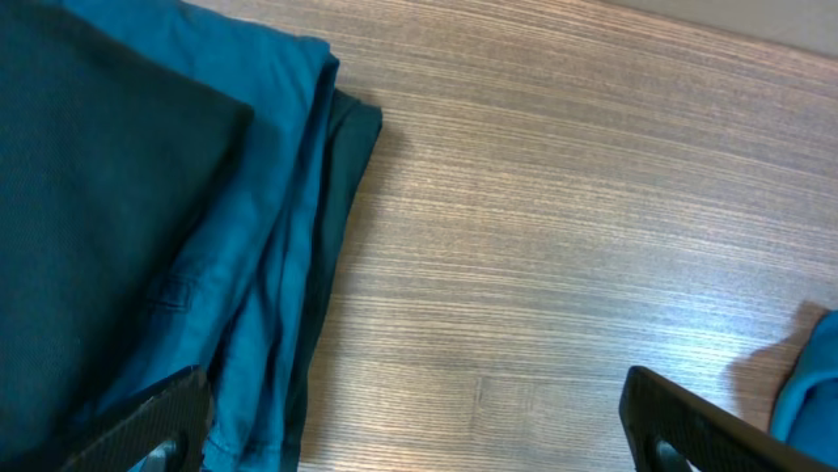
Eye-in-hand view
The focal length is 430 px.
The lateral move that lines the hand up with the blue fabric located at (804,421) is 27.2 cm right.
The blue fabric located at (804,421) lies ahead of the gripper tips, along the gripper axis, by 14.0 cm.
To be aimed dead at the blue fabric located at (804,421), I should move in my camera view down.
